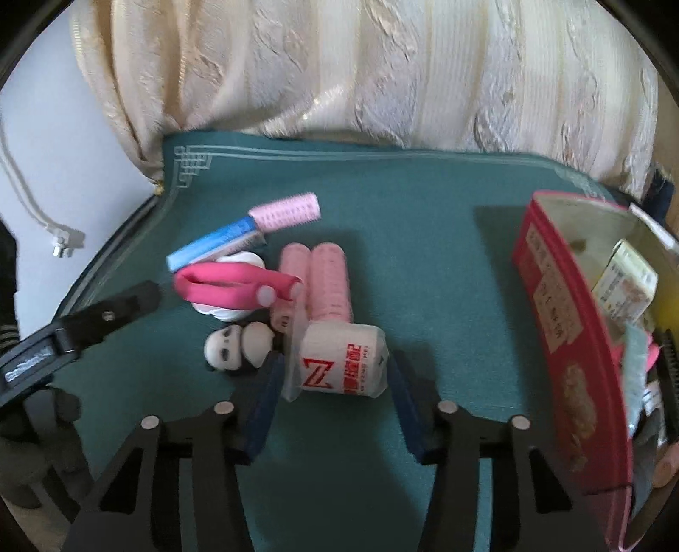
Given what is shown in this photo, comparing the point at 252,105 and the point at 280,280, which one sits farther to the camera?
the point at 252,105

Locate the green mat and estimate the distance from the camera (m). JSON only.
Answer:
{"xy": [425, 263], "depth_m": 0.197}

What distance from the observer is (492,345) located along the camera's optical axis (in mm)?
142

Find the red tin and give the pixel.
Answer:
[565, 340]

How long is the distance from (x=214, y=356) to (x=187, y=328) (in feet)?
0.25

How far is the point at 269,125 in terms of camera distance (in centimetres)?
36.8

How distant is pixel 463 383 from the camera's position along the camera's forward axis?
0.13 m

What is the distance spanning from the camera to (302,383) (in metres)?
0.12

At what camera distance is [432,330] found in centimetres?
15.8

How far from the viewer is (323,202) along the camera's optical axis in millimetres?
284

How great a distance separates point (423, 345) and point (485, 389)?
49 mm

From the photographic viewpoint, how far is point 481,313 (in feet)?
0.52

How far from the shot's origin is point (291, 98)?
31.0cm

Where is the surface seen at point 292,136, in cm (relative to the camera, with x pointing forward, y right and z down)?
(37.8, -7.0, -25.6)

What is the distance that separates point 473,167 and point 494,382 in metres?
0.29

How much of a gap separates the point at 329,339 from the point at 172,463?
9.0 centimetres

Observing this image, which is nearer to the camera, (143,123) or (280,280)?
(280,280)

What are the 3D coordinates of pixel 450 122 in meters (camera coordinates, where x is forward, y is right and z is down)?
(0.287, 0.164, -0.236)
